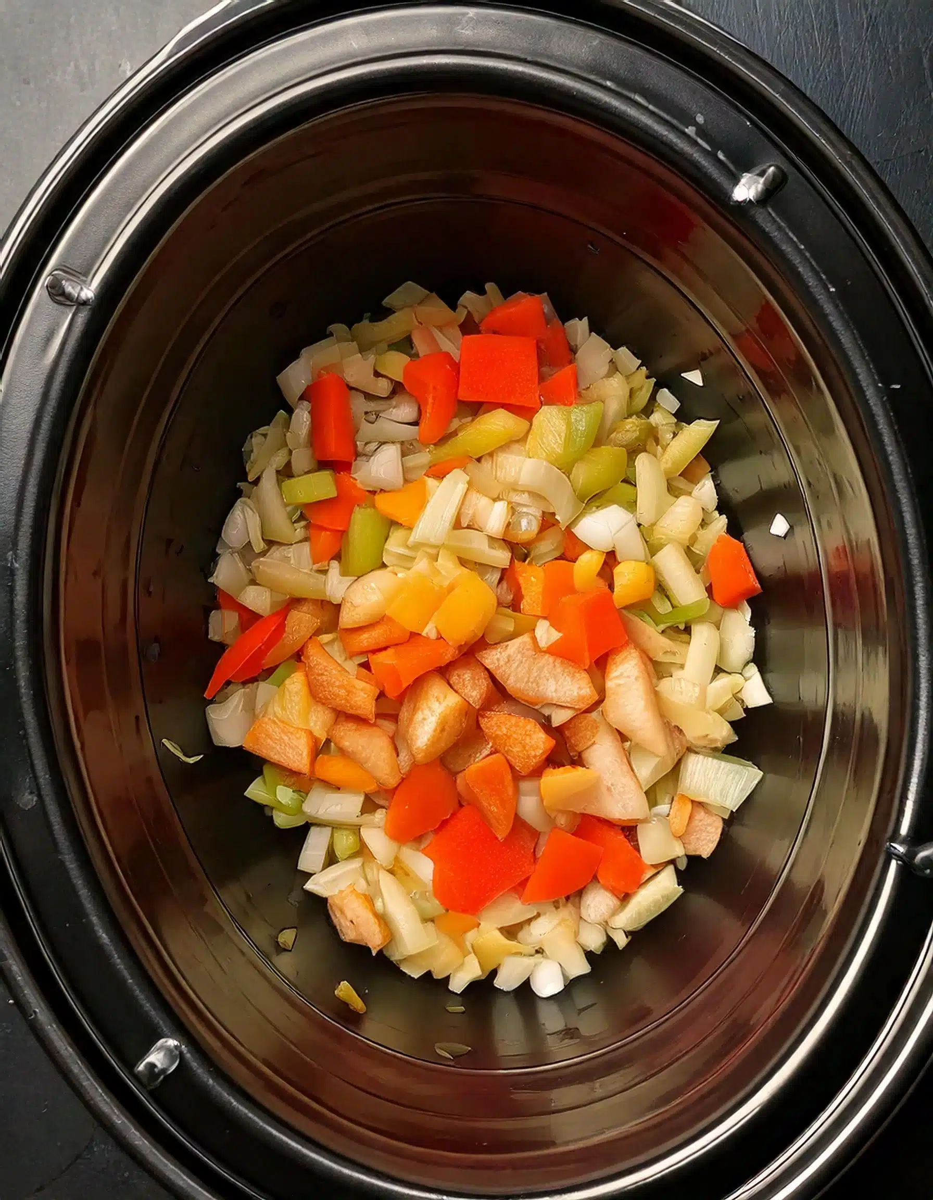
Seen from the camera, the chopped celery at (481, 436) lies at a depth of 344 millimeters.
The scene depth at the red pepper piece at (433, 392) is 345 millimeters.
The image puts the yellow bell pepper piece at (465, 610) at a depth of 328 millimeters.
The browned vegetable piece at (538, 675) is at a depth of 333 millimeters.
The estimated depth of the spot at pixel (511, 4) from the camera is 282 millimeters.
